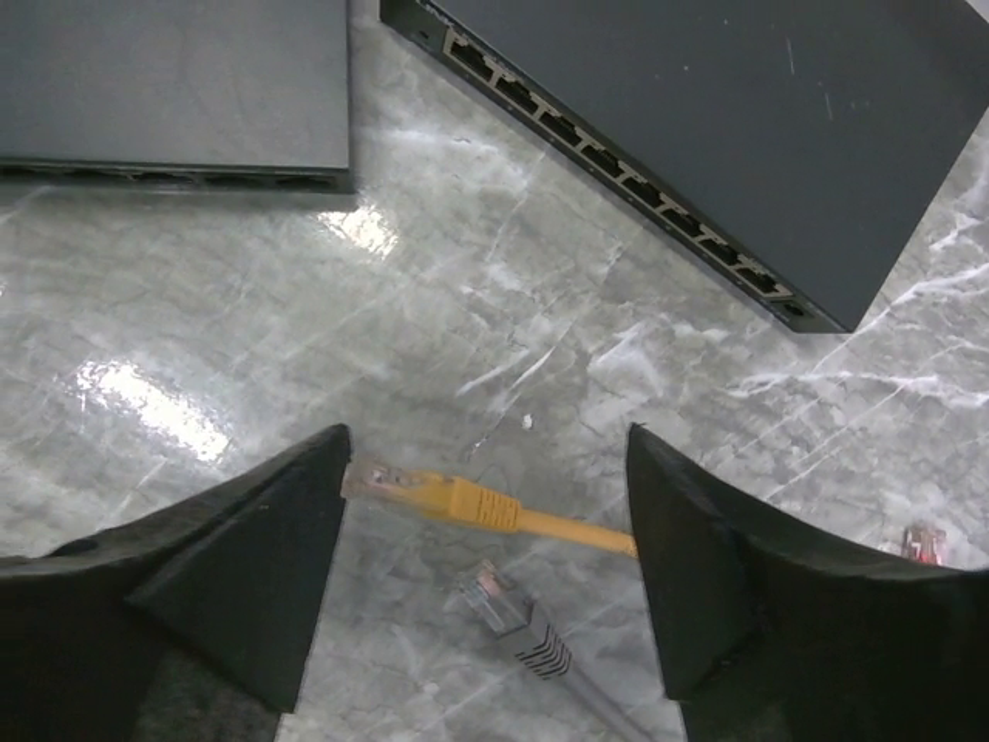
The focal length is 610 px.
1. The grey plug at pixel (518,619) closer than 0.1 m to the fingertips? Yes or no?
yes
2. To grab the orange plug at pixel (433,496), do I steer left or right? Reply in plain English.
Looks like left.
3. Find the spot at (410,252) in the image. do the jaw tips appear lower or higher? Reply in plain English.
The jaw tips are lower in the image.
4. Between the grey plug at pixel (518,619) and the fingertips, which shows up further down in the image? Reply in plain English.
The grey plug at pixel (518,619) is further down in the image.
